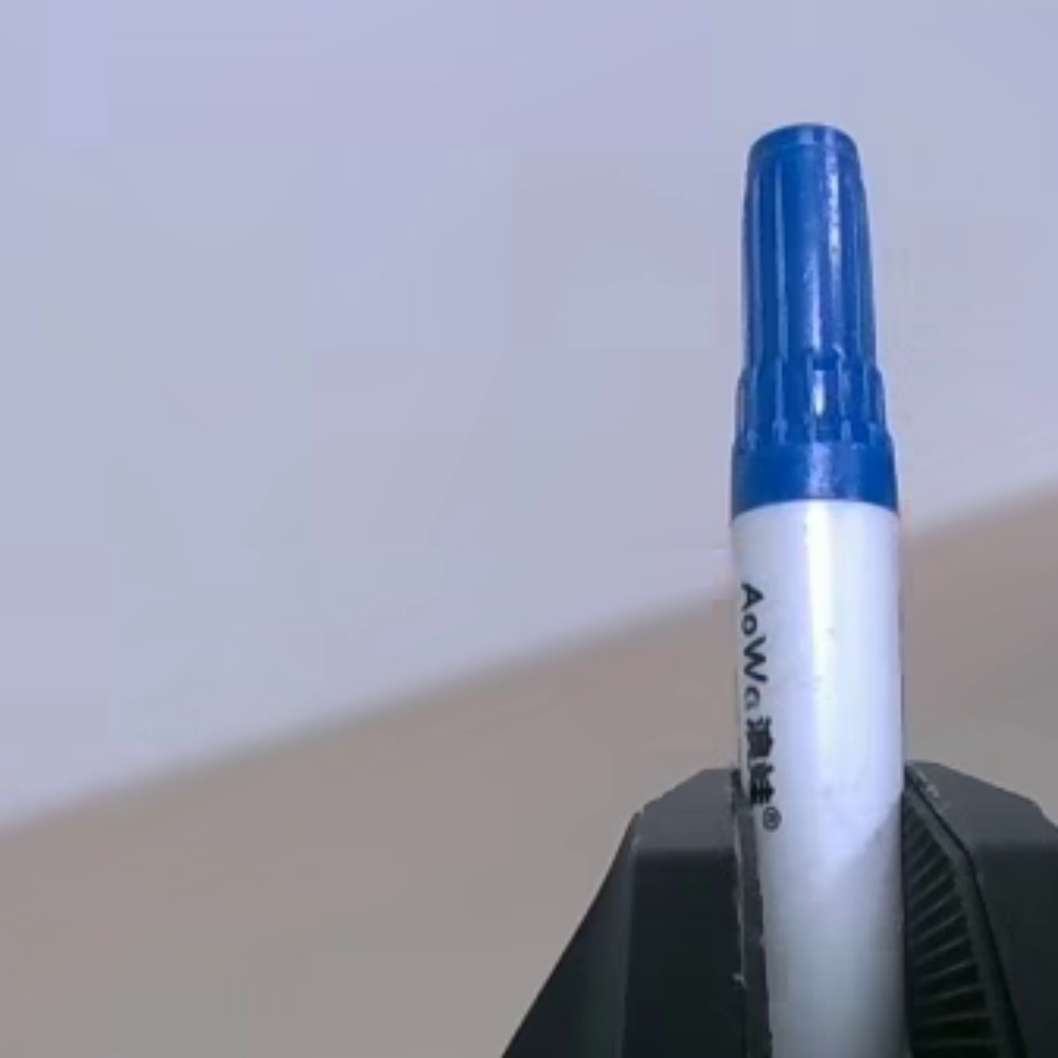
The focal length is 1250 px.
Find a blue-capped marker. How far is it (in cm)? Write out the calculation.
Pixel: (814, 450)
Endpoints: (746, 794), (903, 787)
Span in the image = √((903 − 746)² + (794 − 787)²) = 157 px
True span ≈ 1.2 cm
Distance = focal length × true span / span in the image = 1250 × 1.2 / 157 = 9.6 cm
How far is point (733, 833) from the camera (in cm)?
8.1
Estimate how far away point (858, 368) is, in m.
0.10
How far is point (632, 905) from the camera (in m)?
0.07
